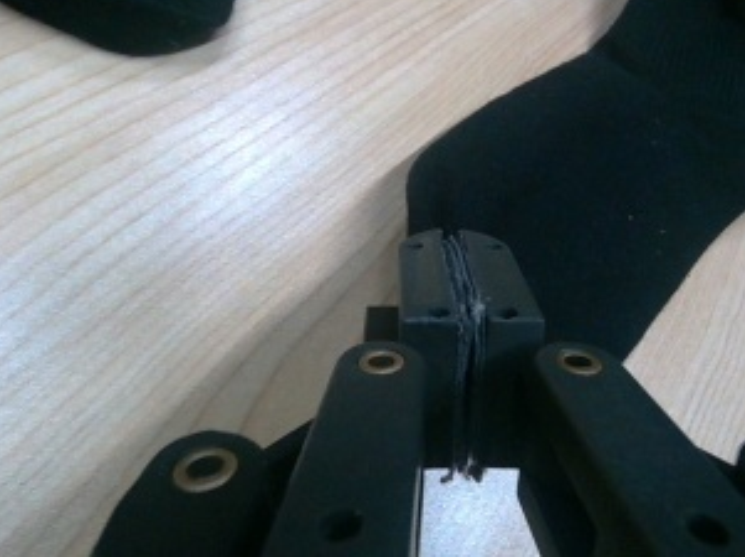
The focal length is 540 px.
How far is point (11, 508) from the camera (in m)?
0.088
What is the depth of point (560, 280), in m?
0.144
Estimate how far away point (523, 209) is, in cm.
15.3
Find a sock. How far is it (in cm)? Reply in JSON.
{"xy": [602, 186], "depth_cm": 17.0}
